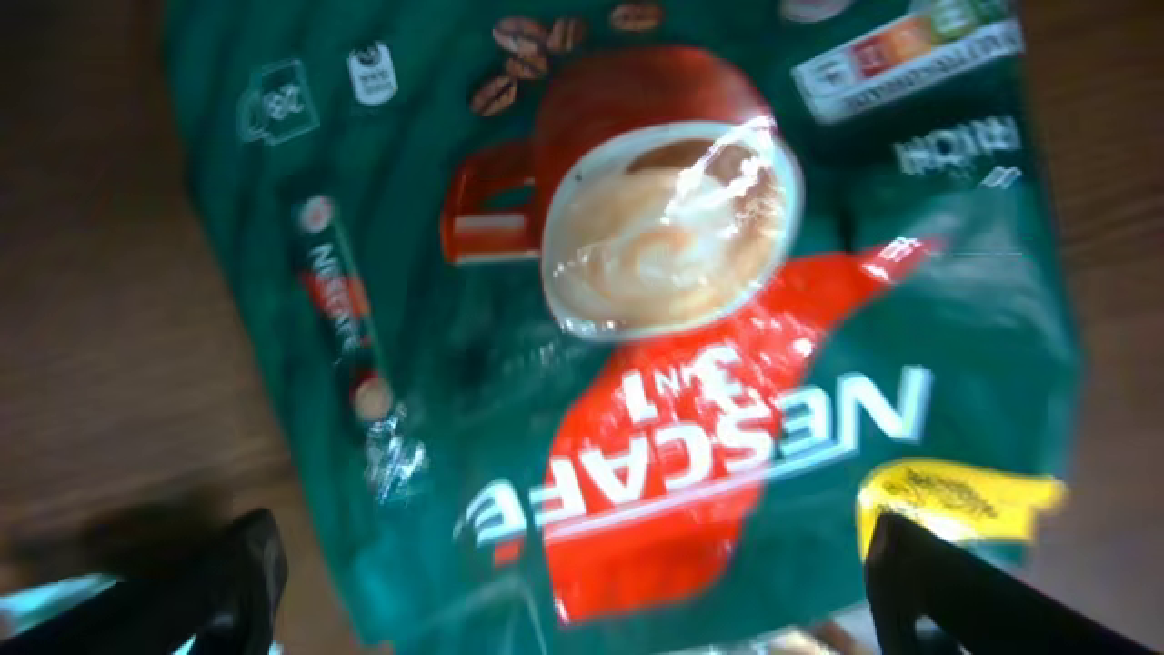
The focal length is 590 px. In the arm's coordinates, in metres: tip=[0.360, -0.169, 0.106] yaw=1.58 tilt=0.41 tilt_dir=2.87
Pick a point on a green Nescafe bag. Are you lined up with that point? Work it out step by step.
Green Nescafe bag: at (632, 239)
Spot straight below the gripper: (554, 468)
Gap right in the image ~ 0.014 m
Gap up in the image ~ 0.052 m
Image right, in the arm's axes = (cos(yaw), sin(yaw)) = (cos(1.58), sin(1.58)) = (-0.009, 1.000)
Image up, in the arm's axes = (-sin(yaw), cos(yaw)) = (-1.000, -0.009)
Move = gap right * image right + gap up * image up = 0.014 * (-0.009, 1.000) + 0.052 * (-1.000, -0.009) = (-0.052, 0.014) m
Goal = tip + move = (0.360, -0.169) + (-0.052, 0.014) = (0.308, -0.155) m
Distance to move = sqrt((-0.052)**2 + 0.014**2) = 0.054 m
Lined up (within 0.02 m)? 0.054 >= 0.02, so no
